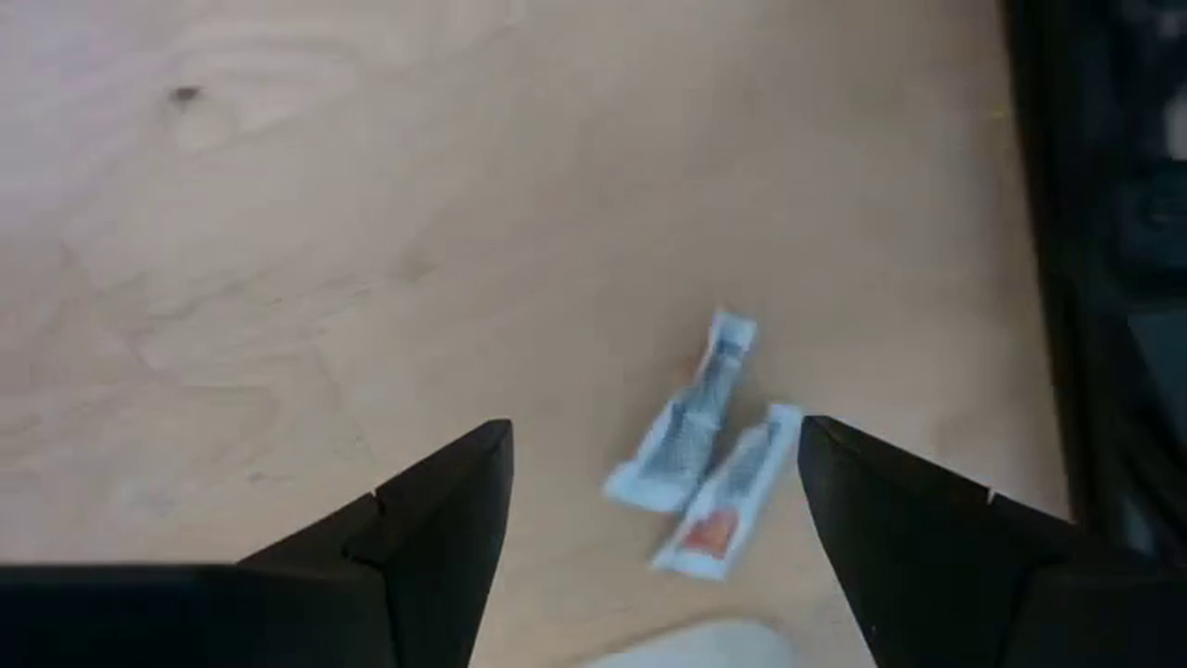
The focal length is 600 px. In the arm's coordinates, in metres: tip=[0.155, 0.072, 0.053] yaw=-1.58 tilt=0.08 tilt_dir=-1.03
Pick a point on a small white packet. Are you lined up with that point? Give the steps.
Small white packet: pixel (701, 550)
Spot straight below the gripper: (618, 333)
Error right in the picture ~ 0.028 m
Error up in the picture ~ -0.072 m
Picture right, in the arm's axes = (cos(yaw), sin(yaw)) = (cos(-1.58), sin(-1.58)) = (-0.009, -1.000)
Picture up, in the arm's axes = (-sin(yaw), cos(yaw)) = (1.000, -0.009)
Move = error right * picture right + error up * picture up = 0.028 * (-0.009, -1.000) + (-0.072) * (1.000, -0.009) = (-0.072, -0.027) m
Goal = tip + move = (0.155, 0.072) + (-0.072, -0.027) = (0.083, 0.045) m
Distance to move = sqrt((-0.072)**2 + (-0.027)**2) = 0.077 m
Lined up (within 0.02 m)? 0.077 >= 0.02, so no
